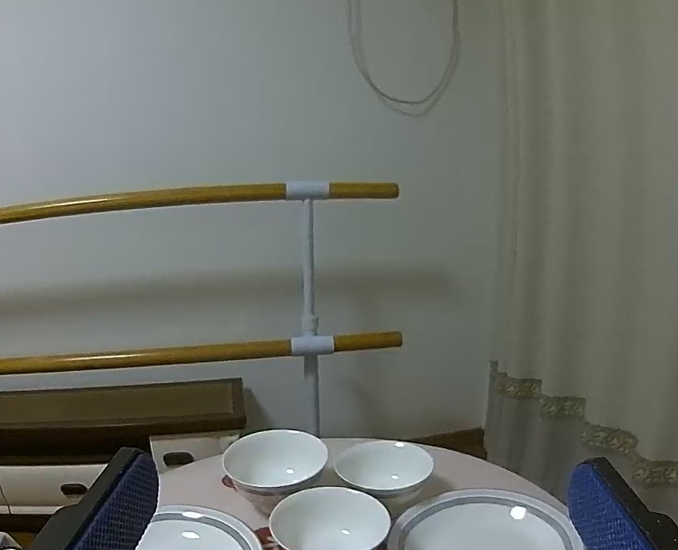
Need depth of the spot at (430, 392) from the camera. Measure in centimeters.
About 178.1 cm from the camera.
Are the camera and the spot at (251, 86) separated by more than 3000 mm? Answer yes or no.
no
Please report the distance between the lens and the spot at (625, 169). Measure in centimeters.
Somewhere near 104.9 cm.
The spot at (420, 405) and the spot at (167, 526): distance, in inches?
Somewhere around 56.9 in.
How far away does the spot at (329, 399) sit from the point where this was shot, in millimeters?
Roughly 1697 mm.
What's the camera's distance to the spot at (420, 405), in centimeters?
178.3 cm or so.
